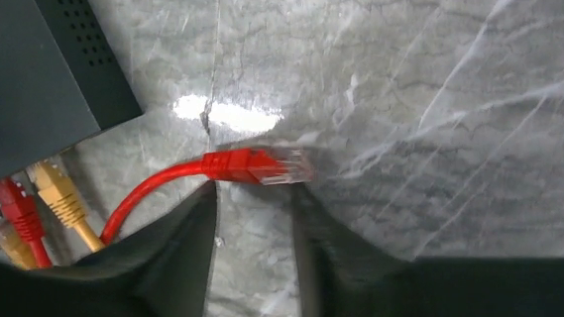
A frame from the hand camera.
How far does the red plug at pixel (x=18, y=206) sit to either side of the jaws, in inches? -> Left: 4.5 inches.
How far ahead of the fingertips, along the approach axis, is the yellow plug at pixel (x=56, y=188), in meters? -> 0.014 meters.
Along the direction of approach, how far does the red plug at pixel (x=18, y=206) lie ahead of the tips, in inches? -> 0.5 inches.
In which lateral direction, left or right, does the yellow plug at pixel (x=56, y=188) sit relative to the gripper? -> Left.
